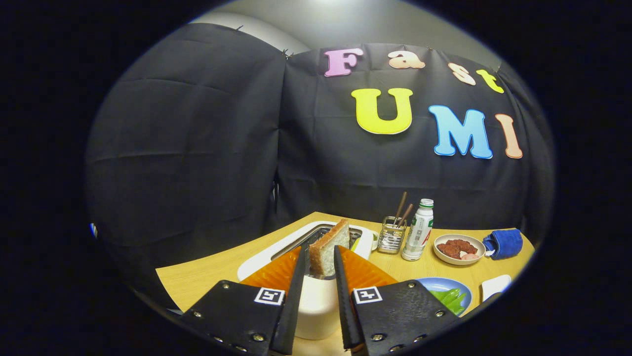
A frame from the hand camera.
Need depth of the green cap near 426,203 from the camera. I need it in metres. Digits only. 0.324
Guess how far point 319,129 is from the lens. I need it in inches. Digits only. 30.8
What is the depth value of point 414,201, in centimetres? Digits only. 63.3
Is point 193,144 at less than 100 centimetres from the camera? yes
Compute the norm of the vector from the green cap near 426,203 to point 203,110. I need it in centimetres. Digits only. 88.8
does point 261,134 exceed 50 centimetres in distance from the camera yes
